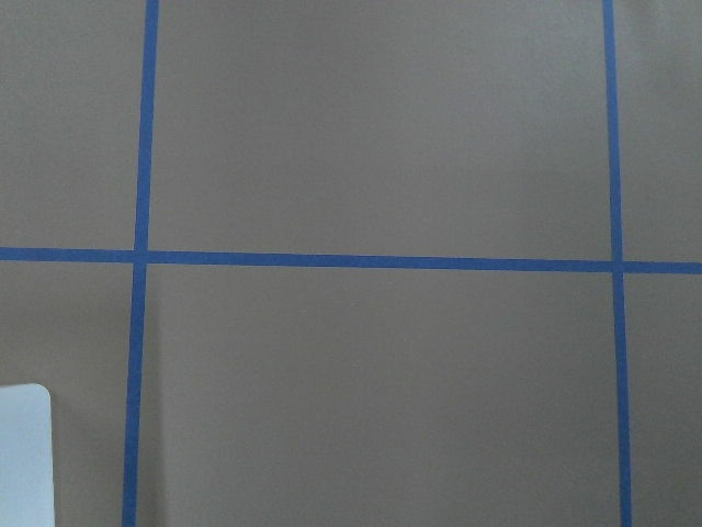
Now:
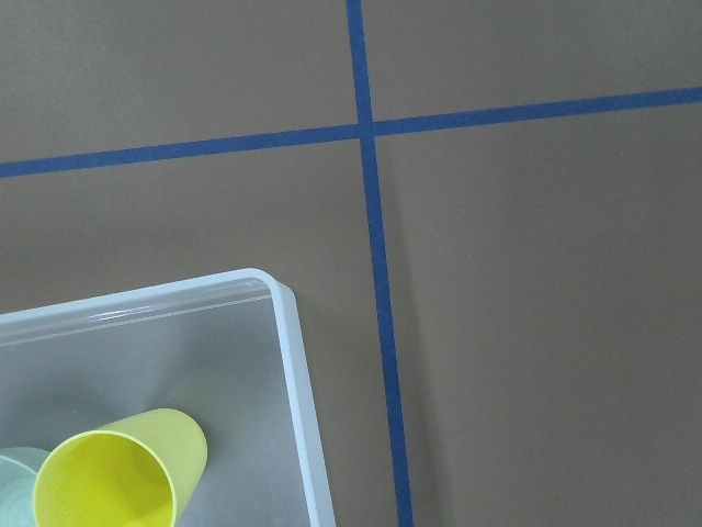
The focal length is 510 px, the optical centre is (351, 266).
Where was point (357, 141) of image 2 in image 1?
[129, 265]
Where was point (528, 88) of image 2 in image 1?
[282, 240]
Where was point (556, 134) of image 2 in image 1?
[300, 281]
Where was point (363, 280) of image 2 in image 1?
[117, 386]
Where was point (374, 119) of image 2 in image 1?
[149, 248]
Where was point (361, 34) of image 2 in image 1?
[148, 176]
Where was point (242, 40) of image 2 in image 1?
[43, 165]
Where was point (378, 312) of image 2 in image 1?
[127, 415]
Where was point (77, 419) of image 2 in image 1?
out of view
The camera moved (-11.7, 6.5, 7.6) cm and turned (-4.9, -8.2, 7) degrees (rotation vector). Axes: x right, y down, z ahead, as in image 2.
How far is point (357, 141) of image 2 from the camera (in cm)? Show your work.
In image 1: (129, 265)
Lens distortion: small
Without the rotation = (129, 265) rotated by (4.9, 8.2, -7) degrees = (210, 244)
Shift in x = 210 - 357 = -147 px
Pixels from centre = 210 - 351 = -141 px
Depth = (focal length × move right - pixels from centre × move ahead) / shift = (510 × (-11.7) - (-141) × 7.6) / (-147) = (-5967 - (-1071.6)) / (-147) = -4895.4 / (-147) = 33.3 cm
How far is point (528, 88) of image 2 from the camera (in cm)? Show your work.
In image 1: (282, 240)
Lens distortion: small
Without the rotation = (282, 240) rotated by (4.9, 8.2, -7) degrees = (350, 201)
Shift in x = 350 - 528 = -178 px
Pixels from centre = 350 - 351 = -1 px
Depth = (focal length × move right - pixels from centre × move ahead) / shift = (510 × (-11.7) - (-1) × 7.6) / (-178) = (-5967 - (-7.6)) / (-178) = -5959.4 / (-178) = 33.5 cm
